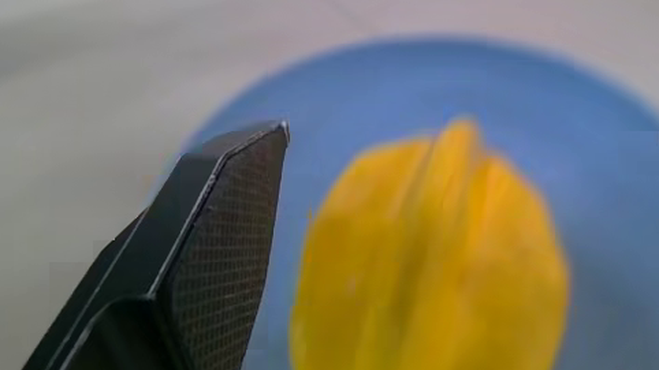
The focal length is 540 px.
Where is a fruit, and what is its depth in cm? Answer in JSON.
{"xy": [428, 321], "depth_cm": 12.5}
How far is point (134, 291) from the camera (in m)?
0.06
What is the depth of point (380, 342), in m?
0.13
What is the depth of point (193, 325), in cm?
6.3
